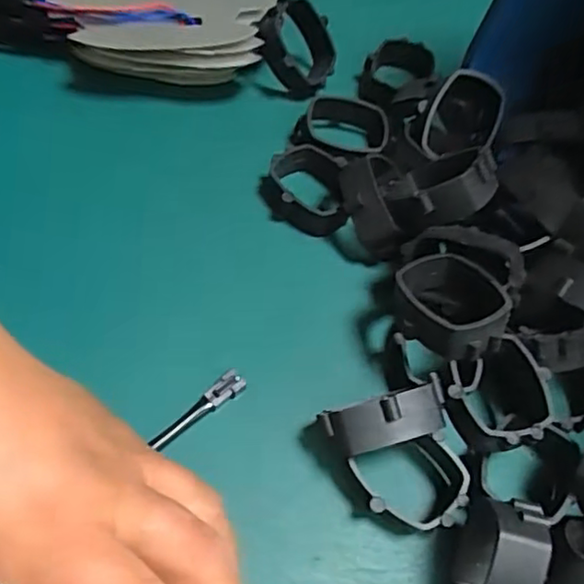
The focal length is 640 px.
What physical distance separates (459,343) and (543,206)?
3.22 inches

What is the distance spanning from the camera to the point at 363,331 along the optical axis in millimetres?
308

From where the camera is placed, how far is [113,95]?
1.241 feet

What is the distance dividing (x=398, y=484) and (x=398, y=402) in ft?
0.154

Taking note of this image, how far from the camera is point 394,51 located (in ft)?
1.336

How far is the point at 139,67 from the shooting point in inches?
14.39

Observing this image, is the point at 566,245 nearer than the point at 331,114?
Yes

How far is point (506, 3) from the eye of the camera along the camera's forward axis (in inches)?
13.86

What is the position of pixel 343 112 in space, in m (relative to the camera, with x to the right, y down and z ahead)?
(0.028, -0.100, 0.372)

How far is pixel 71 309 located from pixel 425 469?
0.298 m

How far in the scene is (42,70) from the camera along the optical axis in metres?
0.379

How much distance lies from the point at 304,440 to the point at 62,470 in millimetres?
116

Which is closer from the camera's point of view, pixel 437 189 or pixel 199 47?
pixel 437 189

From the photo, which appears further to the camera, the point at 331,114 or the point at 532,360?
the point at 331,114

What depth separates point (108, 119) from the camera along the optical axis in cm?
38.6

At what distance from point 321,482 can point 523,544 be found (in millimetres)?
82

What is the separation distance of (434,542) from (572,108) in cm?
22.0

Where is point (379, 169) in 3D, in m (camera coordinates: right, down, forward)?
(0.044, -0.062, 0.337)

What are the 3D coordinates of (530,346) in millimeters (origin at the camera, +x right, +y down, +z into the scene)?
(100, 24, 275)

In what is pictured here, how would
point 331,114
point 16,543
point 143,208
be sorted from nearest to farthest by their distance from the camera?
point 16,543, point 331,114, point 143,208

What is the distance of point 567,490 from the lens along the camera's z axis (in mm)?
253

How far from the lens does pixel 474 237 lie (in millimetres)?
283

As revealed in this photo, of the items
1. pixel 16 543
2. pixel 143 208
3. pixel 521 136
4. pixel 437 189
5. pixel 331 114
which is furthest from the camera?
pixel 143 208
